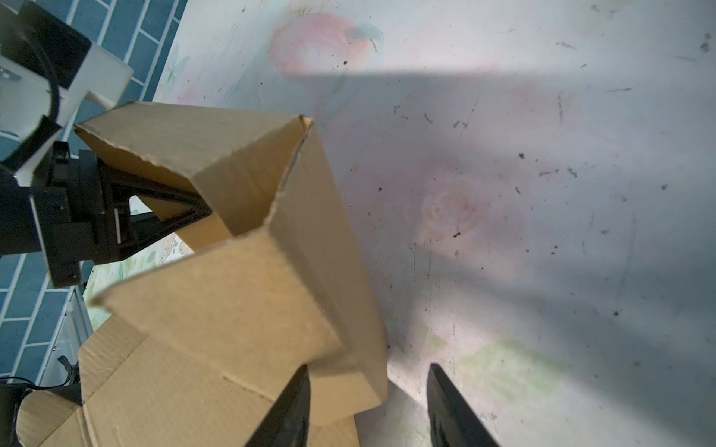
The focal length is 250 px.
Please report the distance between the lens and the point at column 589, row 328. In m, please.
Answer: 0.12
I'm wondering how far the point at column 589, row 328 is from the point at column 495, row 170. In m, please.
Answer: 0.09
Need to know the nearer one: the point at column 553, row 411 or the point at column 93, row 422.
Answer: point at column 553, row 411
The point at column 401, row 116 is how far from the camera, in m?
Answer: 0.20
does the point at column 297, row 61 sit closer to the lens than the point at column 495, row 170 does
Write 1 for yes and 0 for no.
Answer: 0
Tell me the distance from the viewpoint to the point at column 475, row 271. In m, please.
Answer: 0.15
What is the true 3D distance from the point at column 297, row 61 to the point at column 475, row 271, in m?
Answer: 0.29
